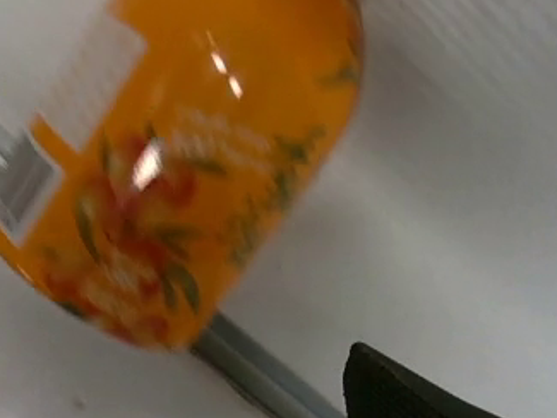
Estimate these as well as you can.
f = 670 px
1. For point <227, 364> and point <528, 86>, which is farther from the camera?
Point <227, 364>.
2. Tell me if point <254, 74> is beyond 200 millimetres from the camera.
No.
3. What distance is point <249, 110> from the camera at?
131 millimetres.
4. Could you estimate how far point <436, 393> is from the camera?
117 millimetres.
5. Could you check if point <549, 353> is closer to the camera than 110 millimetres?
No.
